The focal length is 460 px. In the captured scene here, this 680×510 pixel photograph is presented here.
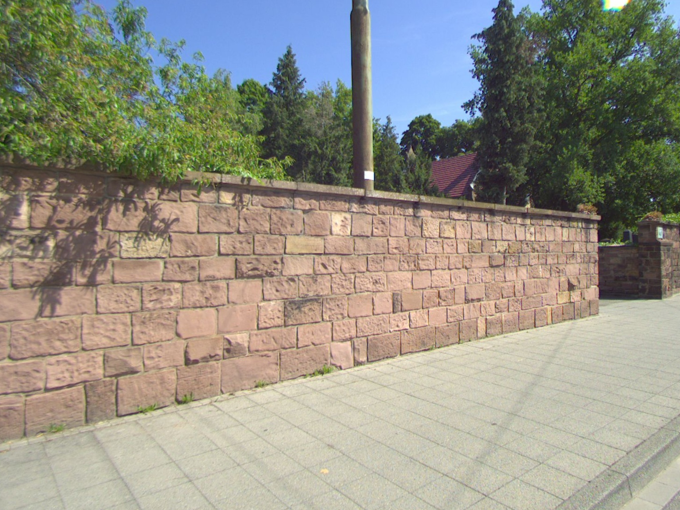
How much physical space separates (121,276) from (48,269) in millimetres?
479

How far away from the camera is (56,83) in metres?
3.28

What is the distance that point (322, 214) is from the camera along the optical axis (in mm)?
4963

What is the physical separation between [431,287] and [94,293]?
3869 mm

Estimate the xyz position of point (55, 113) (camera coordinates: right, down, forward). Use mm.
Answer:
(-2001, -963, 3371)

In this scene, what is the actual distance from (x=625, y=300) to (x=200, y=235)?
11.5 meters

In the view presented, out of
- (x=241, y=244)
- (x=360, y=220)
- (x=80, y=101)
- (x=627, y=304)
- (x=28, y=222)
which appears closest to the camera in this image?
(x=28, y=222)

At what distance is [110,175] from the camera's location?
147 inches

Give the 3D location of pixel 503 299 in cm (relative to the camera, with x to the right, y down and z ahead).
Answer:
(253, 66, 702)

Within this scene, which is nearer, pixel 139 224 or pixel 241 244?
pixel 139 224

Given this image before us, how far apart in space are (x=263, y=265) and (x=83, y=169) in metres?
1.67

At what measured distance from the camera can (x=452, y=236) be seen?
630cm

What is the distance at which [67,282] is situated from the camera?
3565 mm

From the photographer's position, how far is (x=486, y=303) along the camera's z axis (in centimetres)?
672

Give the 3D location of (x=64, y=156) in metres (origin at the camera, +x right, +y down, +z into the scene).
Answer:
(-2.02, -0.70, 3.51)

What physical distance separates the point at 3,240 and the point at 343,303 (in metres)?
3.02

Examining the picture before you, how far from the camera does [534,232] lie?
7.59m

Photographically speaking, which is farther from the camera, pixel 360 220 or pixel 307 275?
pixel 360 220

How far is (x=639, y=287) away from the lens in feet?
42.1

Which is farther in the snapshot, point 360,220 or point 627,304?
point 627,304

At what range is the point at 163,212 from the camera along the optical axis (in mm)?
3979

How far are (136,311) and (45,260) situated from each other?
2.38ft

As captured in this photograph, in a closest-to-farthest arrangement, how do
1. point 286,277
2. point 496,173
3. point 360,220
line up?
1. point 286,277
2. point 360,220
3. point 496,173
